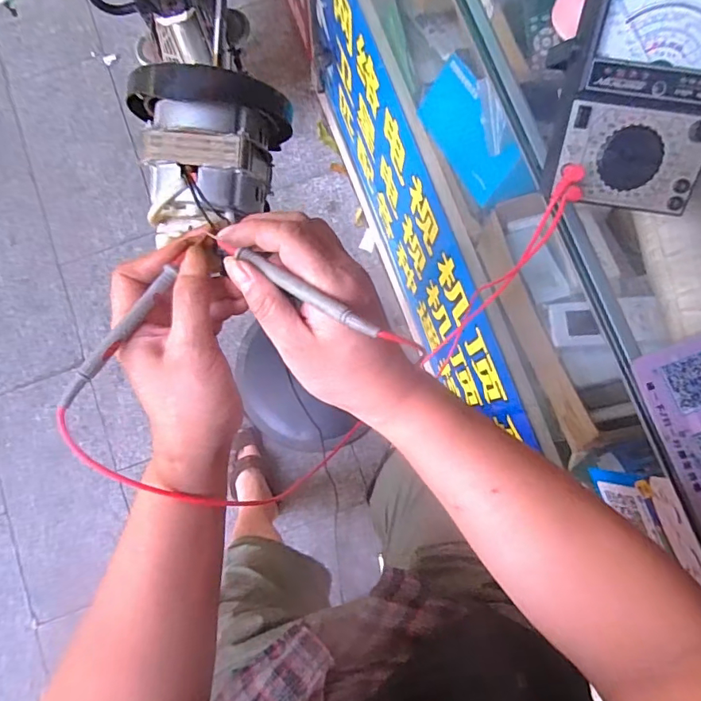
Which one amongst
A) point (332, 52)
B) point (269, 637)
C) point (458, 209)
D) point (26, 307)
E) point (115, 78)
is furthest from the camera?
point (115, 78)

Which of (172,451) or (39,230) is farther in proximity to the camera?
(39,230)

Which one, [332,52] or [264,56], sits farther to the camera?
[264,56]

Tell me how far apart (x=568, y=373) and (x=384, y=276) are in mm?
1001

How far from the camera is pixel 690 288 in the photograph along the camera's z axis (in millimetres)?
456

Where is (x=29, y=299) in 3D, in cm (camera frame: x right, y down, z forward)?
(-92.2, -14.7, 143.4)

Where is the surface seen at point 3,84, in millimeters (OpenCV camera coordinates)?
(-1127, -864, 1620)

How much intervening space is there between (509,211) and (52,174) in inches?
57.68

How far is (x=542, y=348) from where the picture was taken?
0.57m

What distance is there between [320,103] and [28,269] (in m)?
1.01

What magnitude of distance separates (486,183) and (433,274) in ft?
1.04

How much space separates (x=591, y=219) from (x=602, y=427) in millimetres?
253

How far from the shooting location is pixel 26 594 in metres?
1.30

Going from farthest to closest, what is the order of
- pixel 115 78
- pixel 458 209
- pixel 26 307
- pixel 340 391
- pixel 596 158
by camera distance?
pixel 115 78, pixel 26 307, pixel 458 209, pixel 596 158, pixel 340 391

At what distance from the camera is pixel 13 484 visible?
4.389ft

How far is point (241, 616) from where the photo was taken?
2.081 ft

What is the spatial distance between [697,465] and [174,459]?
1.294ft

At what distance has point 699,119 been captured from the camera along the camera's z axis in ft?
1.21

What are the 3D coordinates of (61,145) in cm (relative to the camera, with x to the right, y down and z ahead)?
(-88.8, -62.9, 153.2)

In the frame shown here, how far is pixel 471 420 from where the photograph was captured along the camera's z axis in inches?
12.98

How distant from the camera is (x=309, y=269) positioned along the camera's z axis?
29.8 centimetres

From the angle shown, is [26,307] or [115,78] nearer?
[26,307]

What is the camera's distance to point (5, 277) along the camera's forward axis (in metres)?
1.46
